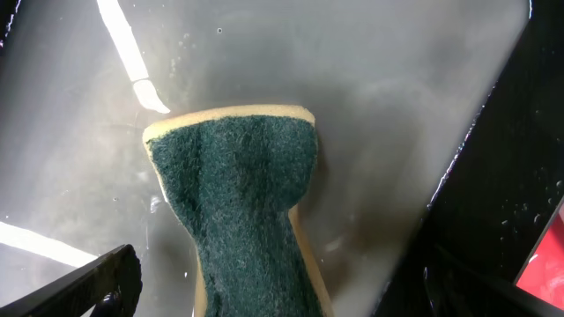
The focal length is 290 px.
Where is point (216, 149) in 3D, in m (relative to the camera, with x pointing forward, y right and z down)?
(0.089, -0.021, -0.003)

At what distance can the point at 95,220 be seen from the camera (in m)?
0.107

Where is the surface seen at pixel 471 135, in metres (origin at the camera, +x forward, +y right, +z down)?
(0.122, 0.081, -0.010)

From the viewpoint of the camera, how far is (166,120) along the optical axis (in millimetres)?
106

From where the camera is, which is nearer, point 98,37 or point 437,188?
point 98,37

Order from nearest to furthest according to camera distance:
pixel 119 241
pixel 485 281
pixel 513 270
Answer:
1. pixel 485 281
2. pixel 513 270
3. pixel 119 241

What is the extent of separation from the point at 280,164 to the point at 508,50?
0.367 feet

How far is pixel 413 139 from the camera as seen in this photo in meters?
0.121

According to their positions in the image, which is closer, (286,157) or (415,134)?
(286,157)

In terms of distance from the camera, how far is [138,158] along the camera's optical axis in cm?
10.6

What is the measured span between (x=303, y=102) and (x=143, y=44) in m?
0.062

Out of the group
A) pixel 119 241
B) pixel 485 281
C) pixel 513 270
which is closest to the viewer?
pixel 485 281

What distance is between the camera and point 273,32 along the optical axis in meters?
0.107

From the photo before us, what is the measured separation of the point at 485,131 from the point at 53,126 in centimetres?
16.6

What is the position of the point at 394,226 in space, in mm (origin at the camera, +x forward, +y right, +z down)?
(126, 49, 30)

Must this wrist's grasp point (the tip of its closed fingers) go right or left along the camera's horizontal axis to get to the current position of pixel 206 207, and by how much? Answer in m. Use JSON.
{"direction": "left", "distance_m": 0.023}

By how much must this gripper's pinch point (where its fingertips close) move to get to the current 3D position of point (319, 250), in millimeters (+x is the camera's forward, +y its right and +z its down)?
(27, 17, 5)

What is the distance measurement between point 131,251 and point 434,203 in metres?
0.120

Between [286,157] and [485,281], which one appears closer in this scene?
[485,281]

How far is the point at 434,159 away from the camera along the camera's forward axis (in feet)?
0.406

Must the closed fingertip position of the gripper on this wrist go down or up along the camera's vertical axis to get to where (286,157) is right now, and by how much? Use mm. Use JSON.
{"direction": "up", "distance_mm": 34}

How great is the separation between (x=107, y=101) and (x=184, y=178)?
4.3 cm

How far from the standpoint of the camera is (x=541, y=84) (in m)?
0.104

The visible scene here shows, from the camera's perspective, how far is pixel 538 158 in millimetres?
96

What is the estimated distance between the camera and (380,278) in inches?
5.05

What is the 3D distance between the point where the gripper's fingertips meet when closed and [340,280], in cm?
4.5

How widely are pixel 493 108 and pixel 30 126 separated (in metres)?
0.177
